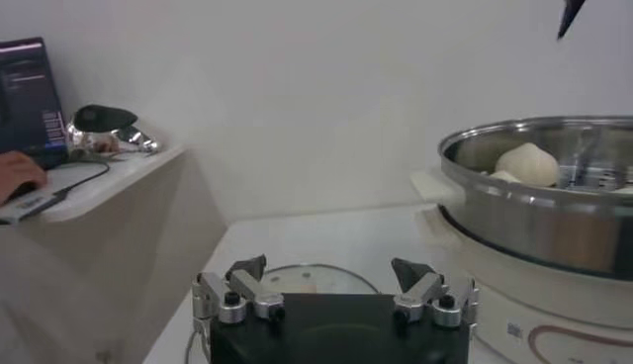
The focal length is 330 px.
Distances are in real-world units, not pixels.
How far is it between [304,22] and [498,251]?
0.543m

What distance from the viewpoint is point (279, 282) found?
0.523m

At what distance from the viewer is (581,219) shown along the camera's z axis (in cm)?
25.3

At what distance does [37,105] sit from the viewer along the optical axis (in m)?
0.701

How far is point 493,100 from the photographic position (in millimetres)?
659

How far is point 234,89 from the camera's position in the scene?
0.695 m

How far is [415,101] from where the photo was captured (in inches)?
26.58

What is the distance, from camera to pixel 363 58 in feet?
2.148

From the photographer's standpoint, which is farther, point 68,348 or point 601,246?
point 68,348

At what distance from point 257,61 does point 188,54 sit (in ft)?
0.484

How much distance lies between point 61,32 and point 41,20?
4.5 centimetres

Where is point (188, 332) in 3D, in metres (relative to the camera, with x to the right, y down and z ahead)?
(-0.187, 0.216, 0.466)

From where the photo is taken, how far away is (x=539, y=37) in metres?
0.602

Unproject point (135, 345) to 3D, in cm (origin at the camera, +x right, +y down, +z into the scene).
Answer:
(-54.9, 48.9, 97.1)

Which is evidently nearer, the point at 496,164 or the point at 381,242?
the point at 496,164

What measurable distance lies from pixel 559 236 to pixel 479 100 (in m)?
0.467

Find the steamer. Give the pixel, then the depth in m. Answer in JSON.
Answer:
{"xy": [534, 212], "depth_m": 0.274}

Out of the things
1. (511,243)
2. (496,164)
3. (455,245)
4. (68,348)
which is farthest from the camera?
(68,348)
